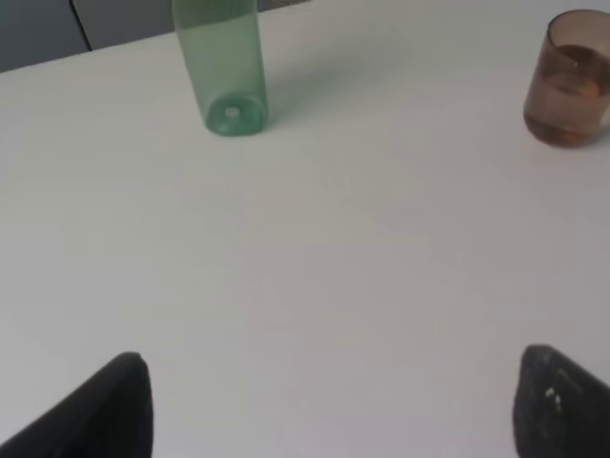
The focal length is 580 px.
How far must I translate sideways so my jaws align with the bottle at (225, 71)? (Unit: inches) Tell me briefly. From here, 2.8 in left.
What is the depth gap between the gripper fingertips and the bottle at (225, 71), along the approach direction only? (Unit: inches) Tell me briefly. About 15.1 in.
In the wrist-mounted camera's picture, how far above or below the tool's aim does the bottle at (225, 71) appear? (Unit: inches) Tell me briefly. About 0.5 in up.
